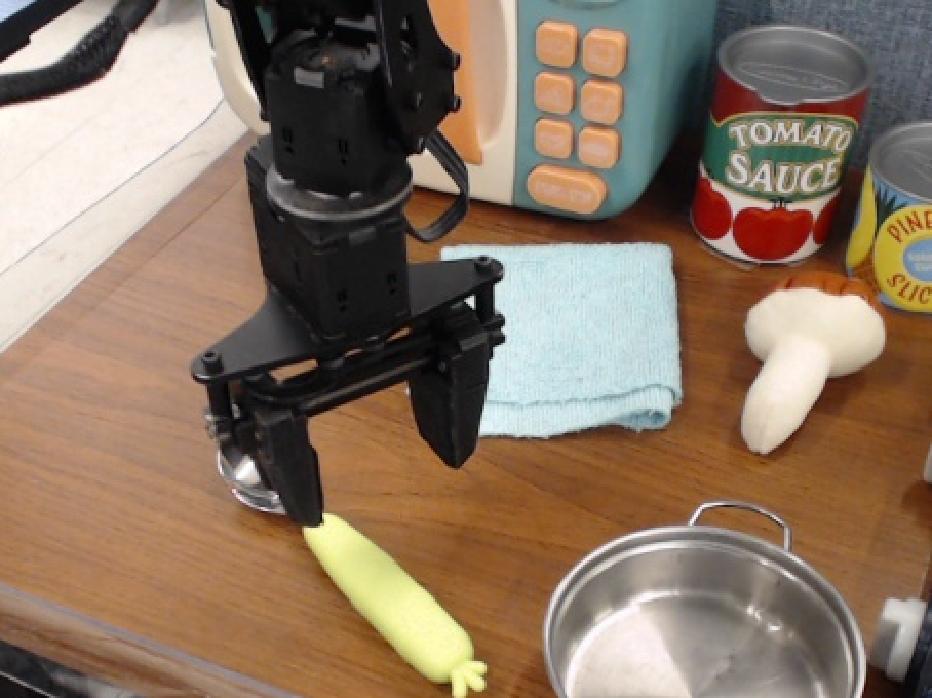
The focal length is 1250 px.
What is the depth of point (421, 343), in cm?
39.0
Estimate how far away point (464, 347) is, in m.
0.39
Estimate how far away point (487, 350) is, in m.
0.39
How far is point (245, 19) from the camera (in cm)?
31.1
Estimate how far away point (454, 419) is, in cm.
40.3
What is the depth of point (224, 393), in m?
0.36
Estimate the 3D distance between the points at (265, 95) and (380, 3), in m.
0.05
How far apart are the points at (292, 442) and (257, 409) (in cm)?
1.5
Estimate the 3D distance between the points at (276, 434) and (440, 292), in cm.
6.6
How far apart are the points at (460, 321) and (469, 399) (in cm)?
2.6
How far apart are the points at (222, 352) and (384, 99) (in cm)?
8.7
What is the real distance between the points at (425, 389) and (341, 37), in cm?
12.4
